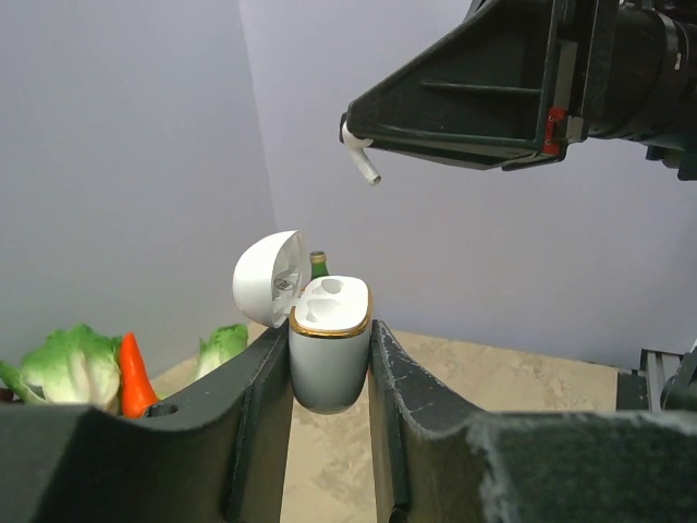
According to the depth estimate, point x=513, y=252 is 72.1 centimetres from the camera.
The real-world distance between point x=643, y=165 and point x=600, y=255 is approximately 14.2 centimetres.
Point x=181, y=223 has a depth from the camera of 78.0 centimetres.
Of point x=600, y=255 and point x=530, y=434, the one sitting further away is point x=600, y=255.
